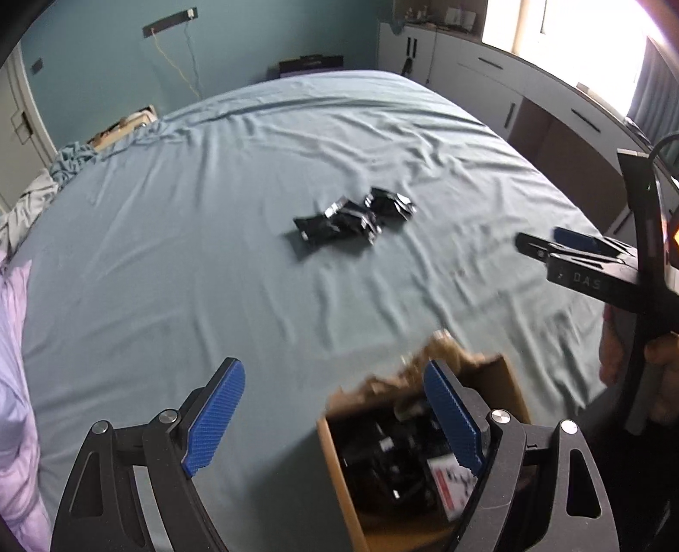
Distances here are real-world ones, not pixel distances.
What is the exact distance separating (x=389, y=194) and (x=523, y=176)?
0.371 meters

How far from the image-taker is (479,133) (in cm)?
56.3

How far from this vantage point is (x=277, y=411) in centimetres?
23.8

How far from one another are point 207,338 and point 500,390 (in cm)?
31.6

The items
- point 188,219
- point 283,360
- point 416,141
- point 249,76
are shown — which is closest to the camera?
point 283,360

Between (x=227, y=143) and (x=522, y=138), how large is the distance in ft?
4.295

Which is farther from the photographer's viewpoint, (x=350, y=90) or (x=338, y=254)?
(x=350, y=90)

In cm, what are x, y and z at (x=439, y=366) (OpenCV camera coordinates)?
(4.3, 3.8, 10.4)

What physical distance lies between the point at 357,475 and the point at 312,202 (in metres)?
0.359

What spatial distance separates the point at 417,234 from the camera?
0.366 meters

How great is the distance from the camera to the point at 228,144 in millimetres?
505

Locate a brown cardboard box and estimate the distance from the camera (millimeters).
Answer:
(338, 482), 144 millimeters

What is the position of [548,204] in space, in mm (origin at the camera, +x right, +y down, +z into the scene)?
(444, -158, 426)

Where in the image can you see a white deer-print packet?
[451, 482]

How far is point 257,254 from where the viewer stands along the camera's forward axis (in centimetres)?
34.1

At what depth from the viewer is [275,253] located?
343 mm

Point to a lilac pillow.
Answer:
(10, 382)

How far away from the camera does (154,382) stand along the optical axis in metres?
0.240

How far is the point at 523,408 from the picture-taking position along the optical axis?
0.576 feet

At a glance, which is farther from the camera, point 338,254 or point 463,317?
point 338,254
